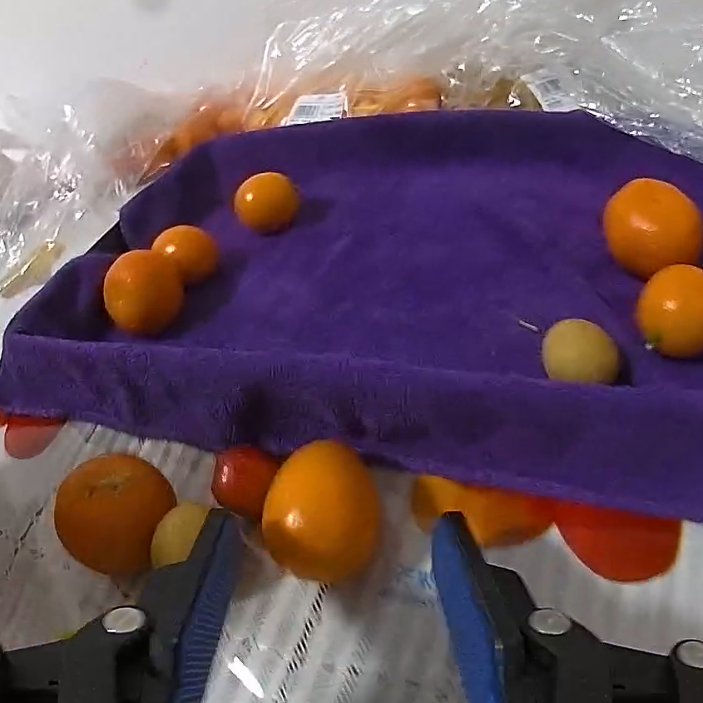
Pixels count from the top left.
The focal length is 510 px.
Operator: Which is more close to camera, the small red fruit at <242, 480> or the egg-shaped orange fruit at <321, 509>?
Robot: egg-shaped orange fruit
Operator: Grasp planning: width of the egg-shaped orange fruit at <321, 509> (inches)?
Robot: 1.2
